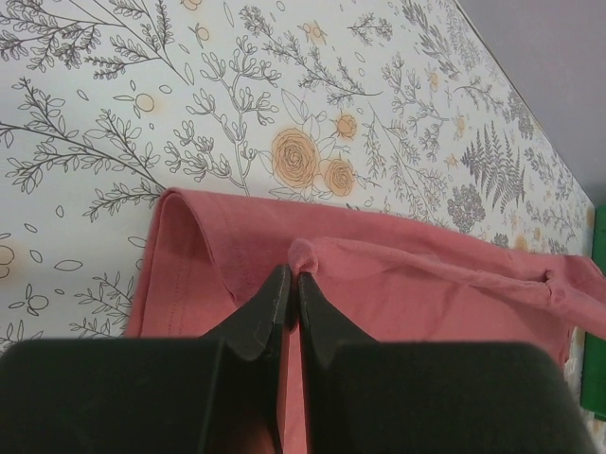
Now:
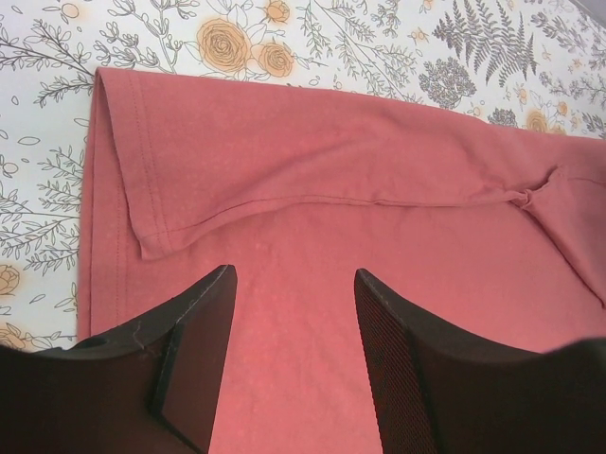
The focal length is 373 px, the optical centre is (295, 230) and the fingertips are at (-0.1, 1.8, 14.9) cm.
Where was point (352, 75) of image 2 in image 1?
[399, 197]
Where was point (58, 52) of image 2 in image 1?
[122, 152]
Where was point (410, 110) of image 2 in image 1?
[442, 235]
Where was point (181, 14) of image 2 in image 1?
[260, 119]
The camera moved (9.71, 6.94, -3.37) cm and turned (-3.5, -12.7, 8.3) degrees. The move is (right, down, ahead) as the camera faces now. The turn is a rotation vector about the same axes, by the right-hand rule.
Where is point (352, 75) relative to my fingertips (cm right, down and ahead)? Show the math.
In image 1: (399, 197)
Lens distortion: small
Without the rotation = (399, 197) rotated by (3.5, 12.7, -8.3) degrees = (488, 147)
Disparity in x = 488 - 352 = 136 px
Pixels from centre = 488 - 295 = 193 px
Depth = (focal length * move right - pixels from centre * move ahead) / disparity = (373 * 9.71 - 193 * (-3.37)) / 136 = (3621.83 - (-650.41)) / 136 = 4272.24 / 136 = 31.4 cm
Right of the camera ~ 4.8 cm
Down from the camera ~ -13.2 cm
From the fingertips = (right, down, depth) - fingertips = (4.8, -13.2, 31.4) - (-0.1, 1.8, 14.9) = (4.9, -15.0, 16.5) cm
Is that point where the fingertips would close? no
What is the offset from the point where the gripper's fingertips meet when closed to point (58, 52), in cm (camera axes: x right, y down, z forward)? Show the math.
In image 1: (122, 152)
Lens distortion: small
Without the rotation = (122, 152) rotated by (3.5, 12.7, -8.3) degrees = (203, 153)
Disparity in x = 203 - 58 = 145 px
Pixels from centre = 203 - 295 = -92 px
Depth = (focal length * move right - pixels from centre * move ahead) / disparity = (373 * 9.71 - (-92) * (-3.37)) / 145 = (3621.83 - 310.04) / 145 = 3311.79 / 145 = 22.8 cm
Right of the camera ~ -14.8 cm
Down from the camera ~ -11.1 cm
From the fingertips = (right, down, depth) - fingertips = (-14.8, -11.1, 22.8) - (-0.1, 1.8, 14.9) = (-14.7, -12.9, 7.9) cm
Is that point where the fingertips would close? no
